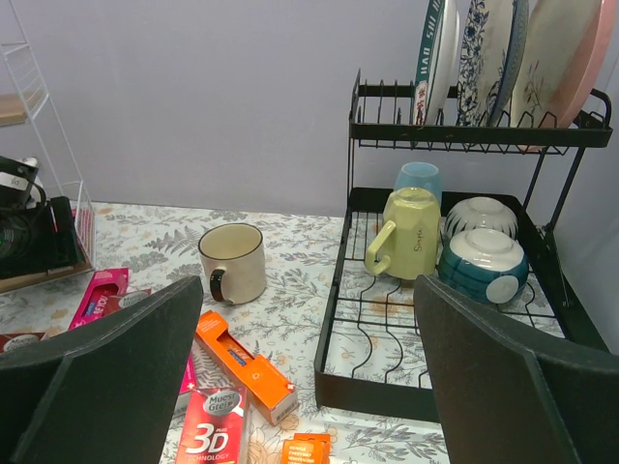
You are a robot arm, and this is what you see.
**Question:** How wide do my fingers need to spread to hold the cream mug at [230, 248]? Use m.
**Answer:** approximately 0.082 meters

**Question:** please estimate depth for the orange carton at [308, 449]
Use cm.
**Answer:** approximately 34.3 centimeters

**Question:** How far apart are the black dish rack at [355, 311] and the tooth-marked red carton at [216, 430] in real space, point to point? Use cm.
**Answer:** approximately 23.4 centimeters

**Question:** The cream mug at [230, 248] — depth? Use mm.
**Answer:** approximately 552 millimeters

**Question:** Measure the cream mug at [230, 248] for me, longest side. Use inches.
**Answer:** approximately 4.5 inches

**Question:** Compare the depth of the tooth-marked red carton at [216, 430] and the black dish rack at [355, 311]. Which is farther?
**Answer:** the black dish rack

